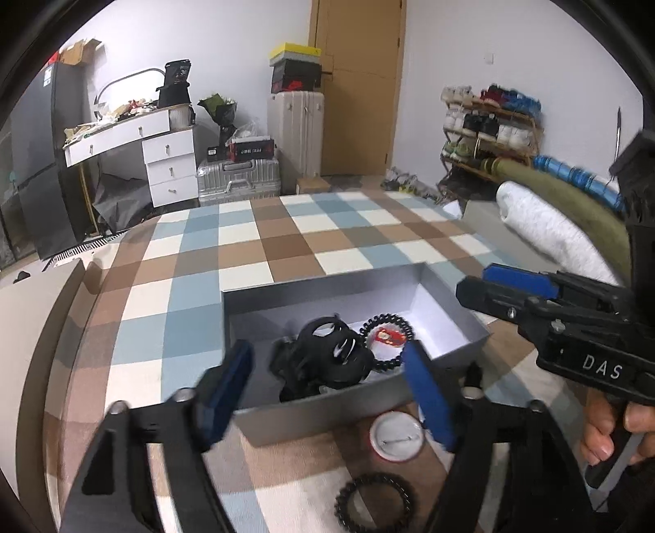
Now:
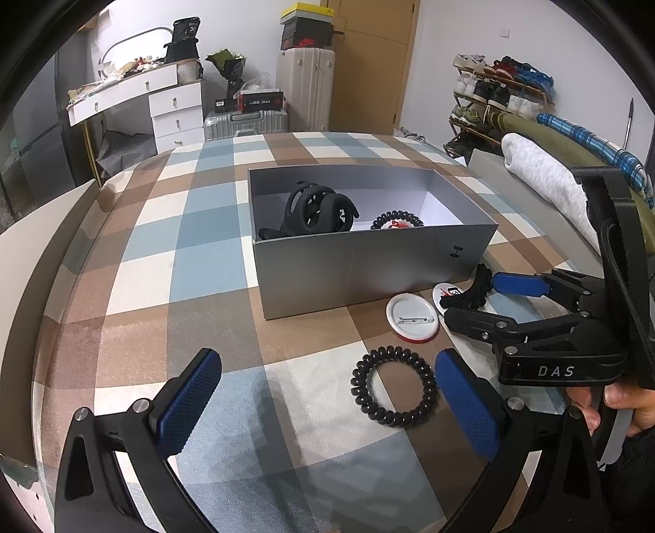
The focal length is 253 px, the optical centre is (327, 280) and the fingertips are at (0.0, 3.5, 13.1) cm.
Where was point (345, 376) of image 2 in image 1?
[329, 502]
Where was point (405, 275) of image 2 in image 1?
[392, 398]
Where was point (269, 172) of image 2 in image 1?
[246, 293]
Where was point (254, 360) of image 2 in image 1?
[245, 486]
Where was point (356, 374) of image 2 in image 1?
[339, 501]
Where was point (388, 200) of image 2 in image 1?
[377, 301]
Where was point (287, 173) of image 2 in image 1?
[268, 291]
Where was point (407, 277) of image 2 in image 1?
[394, 399]
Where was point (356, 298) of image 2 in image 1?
[341, 424]
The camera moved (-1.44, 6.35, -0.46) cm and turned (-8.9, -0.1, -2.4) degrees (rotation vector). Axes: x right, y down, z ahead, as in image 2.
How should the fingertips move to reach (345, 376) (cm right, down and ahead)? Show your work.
Match in image 1: (329, 502)
Lens distortion: too large to triangulate
Depth by eye ≈ 14.0 cm
Right of the camera ≈ 1.0 cm
Down from the camera ≈ 5.6 cm
Offset = (right, down, depth) - fingertips = (1.0, 5.6, 14.0) - (0.0, 3.5, 13.1) = (1.0, 2.1, 0.9) cm
Would the fingertips close on that exact spot? no
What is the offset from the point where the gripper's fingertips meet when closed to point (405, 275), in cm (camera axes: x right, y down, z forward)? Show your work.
Match in image 1: (392, 398)
Lens distortion: too large to triangulate
Depth by eye ≈ 17.0 cm
Right of the camera ≈ 5.4 cm
Down from the camera ≈ -0.3 cm
Offset = (right, down, depth) - fingertips = (5.4, -0.3, 17.0) - (0.0, 3.5, 13.1) = (5.4, -3.8, 3.9) cm
Would the fingertips close on that exact spot? no
